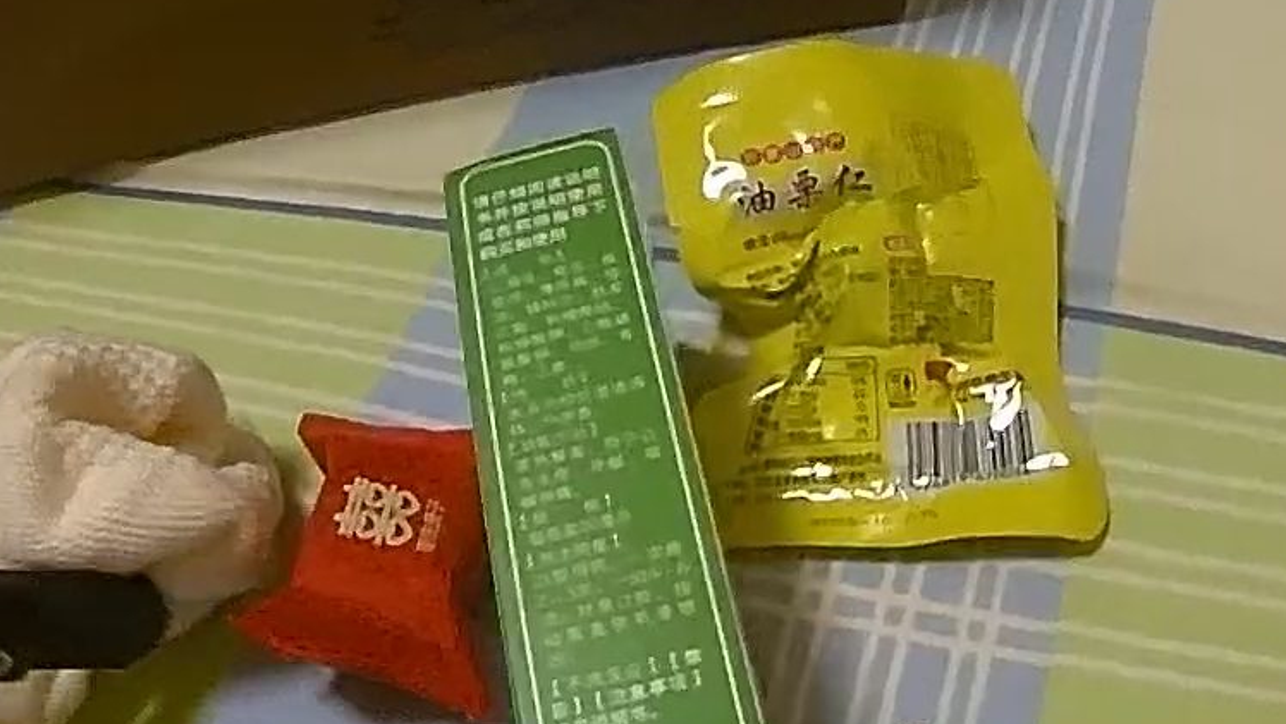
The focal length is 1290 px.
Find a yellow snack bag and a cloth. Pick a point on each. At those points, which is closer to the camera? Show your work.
Yellow snack bag: pixel (858, 203), depth: about 24.8 cm
Cloth: pixel (85, 451), depth: about 19.9 cm
Depths: 19.9 < 24.8
Closer: cloth
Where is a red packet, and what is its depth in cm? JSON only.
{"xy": [380, 592], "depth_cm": 20.9}
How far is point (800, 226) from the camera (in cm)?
24.8
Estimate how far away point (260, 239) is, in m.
0.30
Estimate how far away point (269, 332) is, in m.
0.28
